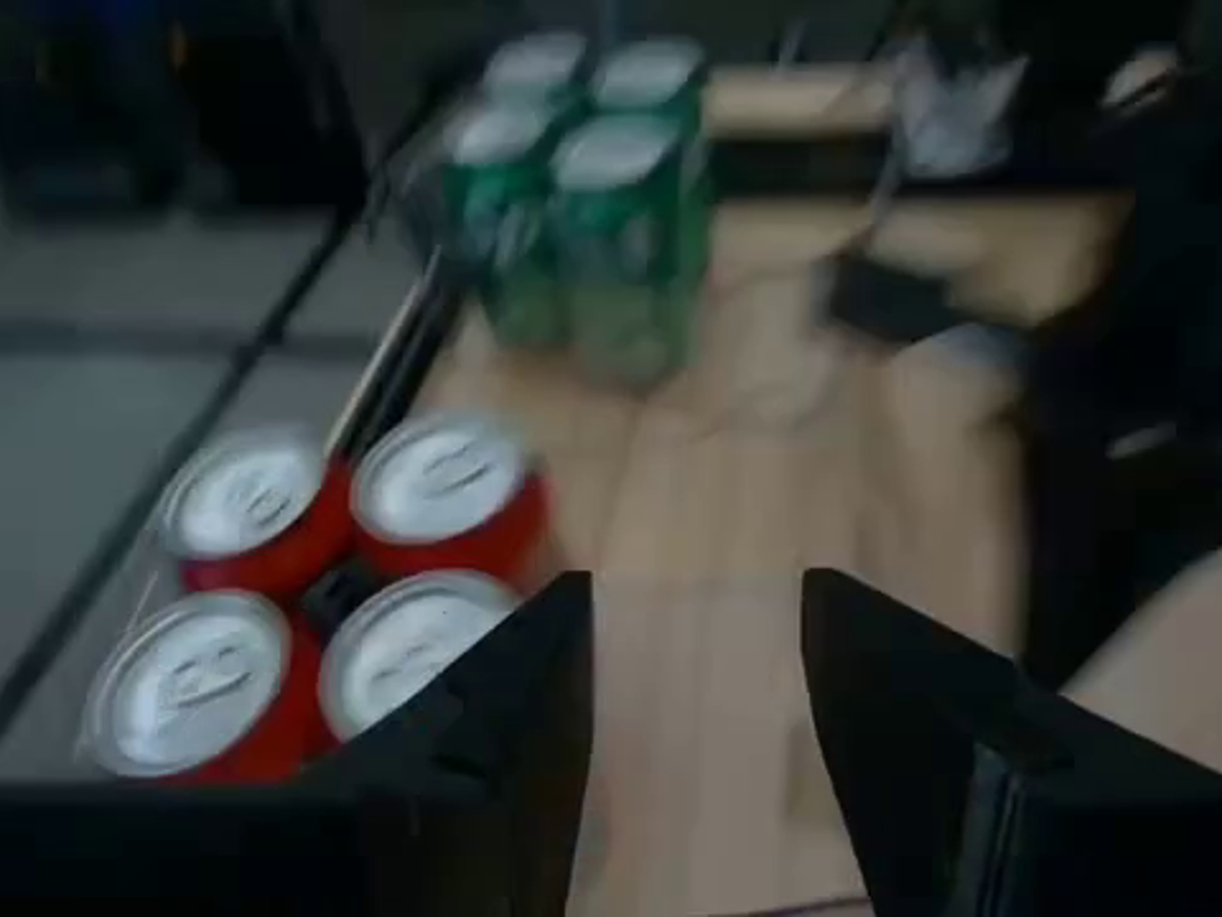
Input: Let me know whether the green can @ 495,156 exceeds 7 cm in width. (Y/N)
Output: N
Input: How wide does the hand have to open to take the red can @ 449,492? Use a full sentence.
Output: The red can @ 449,492 has a width of 5.9 cm.
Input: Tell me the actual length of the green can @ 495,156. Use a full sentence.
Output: In the real world, the longest dimension of the green can @ 495,156 is about 12.2 cm.
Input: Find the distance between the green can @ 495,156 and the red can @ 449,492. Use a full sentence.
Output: Taking depth into account, the green can @ 495,156 and the red can @ 449,492 are 19.3 cm apart.
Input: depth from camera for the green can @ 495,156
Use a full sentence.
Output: The range from the camera to the green can @ 495,156 is 36.8 cm.
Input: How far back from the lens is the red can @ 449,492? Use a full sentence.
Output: The camera sees the red can @ 449,492 at a depth of 24.1 cm.
